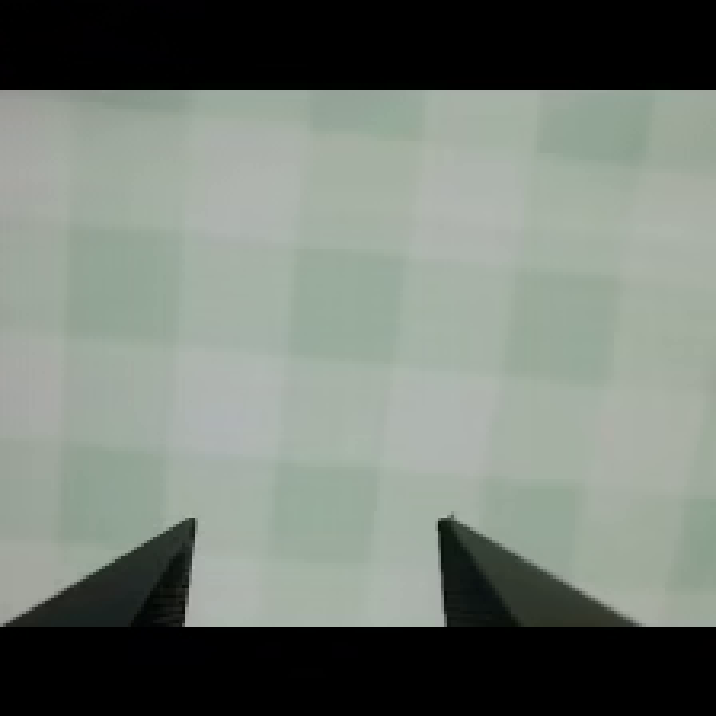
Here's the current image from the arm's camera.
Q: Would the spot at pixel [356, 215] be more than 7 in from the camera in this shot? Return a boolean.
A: True
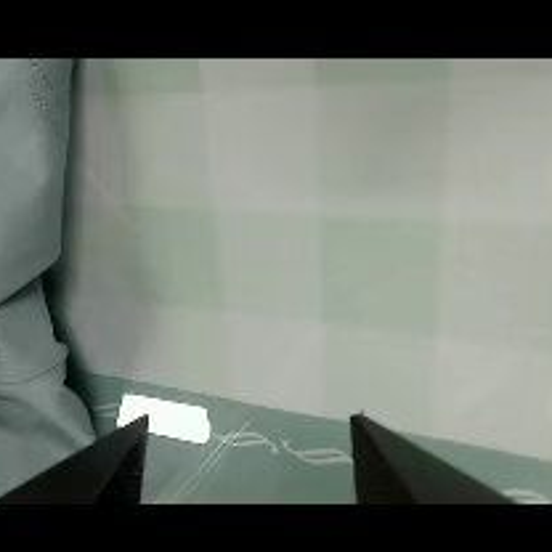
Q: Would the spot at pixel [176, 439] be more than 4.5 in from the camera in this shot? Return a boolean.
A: True
